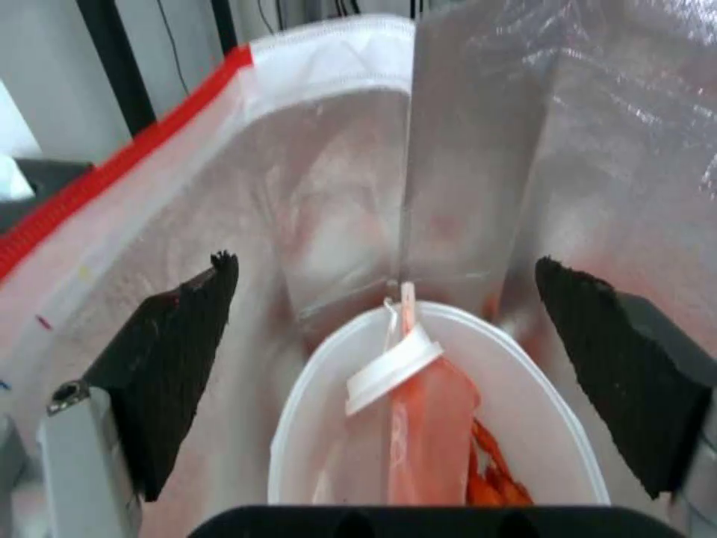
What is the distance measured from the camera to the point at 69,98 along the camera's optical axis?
649mm

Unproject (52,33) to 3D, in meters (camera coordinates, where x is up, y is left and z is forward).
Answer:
(0.306, 0.527, 0.615)

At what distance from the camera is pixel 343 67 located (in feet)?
0.642

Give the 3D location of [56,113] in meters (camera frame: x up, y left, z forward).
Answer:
(0.207, 0.531, 0.627)

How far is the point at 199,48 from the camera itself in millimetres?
999

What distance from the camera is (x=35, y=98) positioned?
1.944 feet

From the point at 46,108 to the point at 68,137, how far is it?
4.9 cm

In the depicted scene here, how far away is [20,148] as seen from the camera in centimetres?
59.6

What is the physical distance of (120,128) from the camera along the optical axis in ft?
2.515

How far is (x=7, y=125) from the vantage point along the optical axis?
578 millimetres

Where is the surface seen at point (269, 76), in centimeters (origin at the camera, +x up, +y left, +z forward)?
(7.3, 4.5, 18.1)

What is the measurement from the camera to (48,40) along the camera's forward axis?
60.8 centimetres

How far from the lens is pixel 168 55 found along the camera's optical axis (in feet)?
2.837
